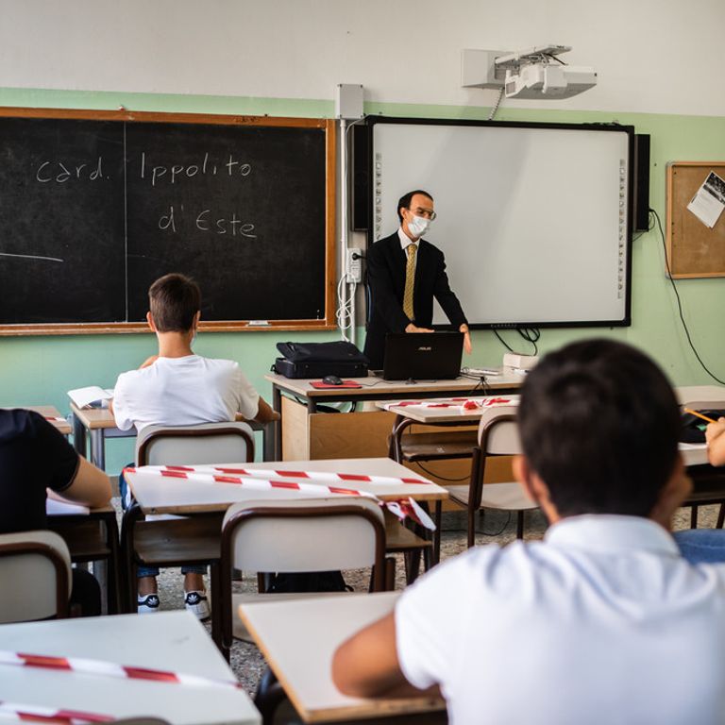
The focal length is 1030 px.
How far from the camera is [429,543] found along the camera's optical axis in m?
2.87

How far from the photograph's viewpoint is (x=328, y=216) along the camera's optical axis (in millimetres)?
6406

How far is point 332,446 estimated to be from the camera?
4.70 meters

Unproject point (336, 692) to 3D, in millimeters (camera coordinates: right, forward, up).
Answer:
(-34, 1350, -433)

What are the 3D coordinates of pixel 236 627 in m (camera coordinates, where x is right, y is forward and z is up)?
(-0.30, 2.48, -0.64)

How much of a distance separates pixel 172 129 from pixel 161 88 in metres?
0.25

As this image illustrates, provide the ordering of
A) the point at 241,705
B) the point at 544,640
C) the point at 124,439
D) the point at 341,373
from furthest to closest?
the point at 124,439 > the point at 341,373 > the point at 241,705 > the point at 544,640

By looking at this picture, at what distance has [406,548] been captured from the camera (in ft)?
8.96

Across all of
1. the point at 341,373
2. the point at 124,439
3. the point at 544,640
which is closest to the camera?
the point at 544,640

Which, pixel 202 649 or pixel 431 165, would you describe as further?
pixel 431 165

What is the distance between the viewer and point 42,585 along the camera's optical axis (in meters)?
2.06

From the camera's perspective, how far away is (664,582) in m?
1.08

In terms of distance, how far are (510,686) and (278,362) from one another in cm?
405

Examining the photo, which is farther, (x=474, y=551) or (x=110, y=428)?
(x=110, y=428)

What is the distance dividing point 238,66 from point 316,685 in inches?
209

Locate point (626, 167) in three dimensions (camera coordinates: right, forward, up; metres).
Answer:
(1.80, 7.02, 1.33)

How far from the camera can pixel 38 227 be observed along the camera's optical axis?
585 centimetres

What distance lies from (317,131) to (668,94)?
2.54 metres

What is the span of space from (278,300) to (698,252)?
3030 mm

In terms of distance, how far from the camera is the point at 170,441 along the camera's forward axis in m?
3.33

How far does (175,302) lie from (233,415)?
45 centimetres

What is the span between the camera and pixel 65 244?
5906 mm

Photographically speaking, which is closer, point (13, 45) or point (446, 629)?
point (446, 629)
